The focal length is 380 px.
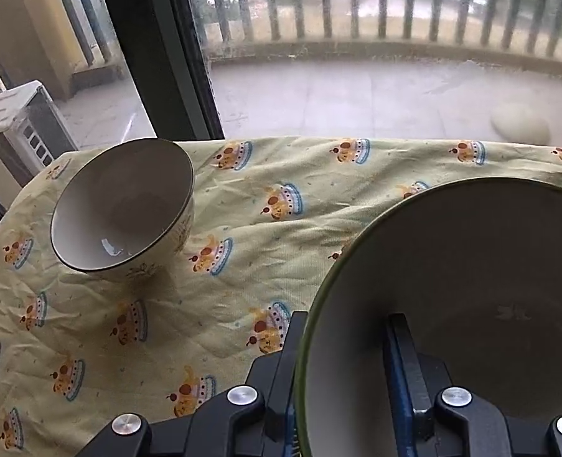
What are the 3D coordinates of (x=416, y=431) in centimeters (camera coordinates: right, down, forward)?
(2.7, 4.3, 6.9)

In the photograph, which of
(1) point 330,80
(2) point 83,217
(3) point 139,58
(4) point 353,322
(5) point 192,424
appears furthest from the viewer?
(1) point 330,80

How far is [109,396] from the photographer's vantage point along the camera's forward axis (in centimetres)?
25.7

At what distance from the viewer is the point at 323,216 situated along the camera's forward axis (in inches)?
12.80

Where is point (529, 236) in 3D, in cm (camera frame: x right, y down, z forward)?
(8.7, 0.3, 11.5)

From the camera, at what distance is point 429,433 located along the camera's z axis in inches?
2.70

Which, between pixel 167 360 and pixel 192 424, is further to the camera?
pixel 167 360

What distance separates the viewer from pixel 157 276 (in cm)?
31.4

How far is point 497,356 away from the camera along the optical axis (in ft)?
0.389

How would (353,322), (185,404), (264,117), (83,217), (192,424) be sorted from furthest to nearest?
(264,117), (83,217), (185,404), (353,322), (192,424)

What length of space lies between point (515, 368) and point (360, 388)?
0.065 m

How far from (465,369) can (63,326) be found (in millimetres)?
319

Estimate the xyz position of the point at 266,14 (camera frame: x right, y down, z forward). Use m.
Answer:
(-0.030, -0.292, 0.469)

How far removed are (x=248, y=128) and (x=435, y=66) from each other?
31.9 cm

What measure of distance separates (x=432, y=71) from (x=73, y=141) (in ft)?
5.019

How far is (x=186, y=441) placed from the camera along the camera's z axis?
66 millimetres

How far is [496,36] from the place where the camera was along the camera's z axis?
0.420 metres

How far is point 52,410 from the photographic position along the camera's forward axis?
25.3 centimetres

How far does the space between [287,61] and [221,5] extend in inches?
5.13

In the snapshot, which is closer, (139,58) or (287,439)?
(287,439)

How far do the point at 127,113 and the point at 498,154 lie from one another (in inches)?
73.81

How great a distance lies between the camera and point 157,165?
31.2 centimetres

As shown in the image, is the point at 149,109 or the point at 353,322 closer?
the point at 353,322
